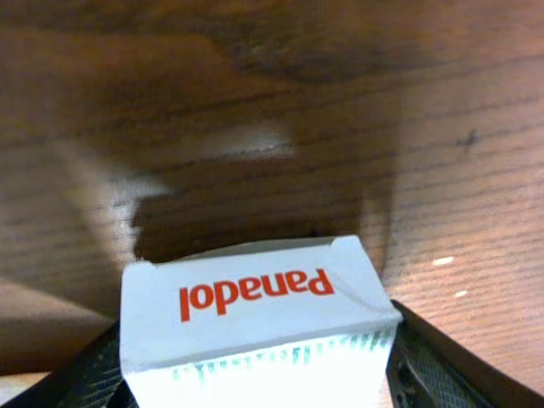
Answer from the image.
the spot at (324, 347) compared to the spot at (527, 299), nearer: the spot at (324, 347)
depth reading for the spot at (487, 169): 8.5 centimeters
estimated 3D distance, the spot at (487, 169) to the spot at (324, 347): 5.5 centimeters
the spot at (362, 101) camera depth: 6.9 centimeters
